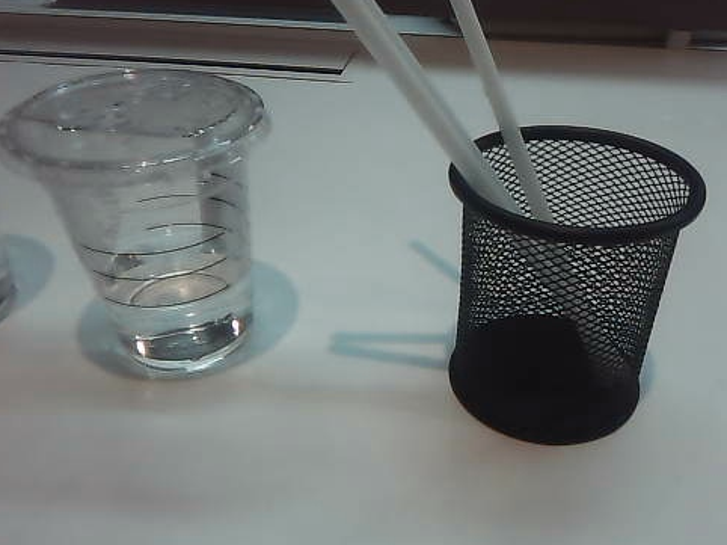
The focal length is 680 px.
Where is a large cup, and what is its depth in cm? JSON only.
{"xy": [136, 153], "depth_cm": 23.9}
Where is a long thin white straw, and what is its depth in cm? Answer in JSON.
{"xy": [507, 118], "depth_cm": 25.6}
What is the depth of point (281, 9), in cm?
74.1
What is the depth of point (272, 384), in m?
0.303
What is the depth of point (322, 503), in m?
0.253
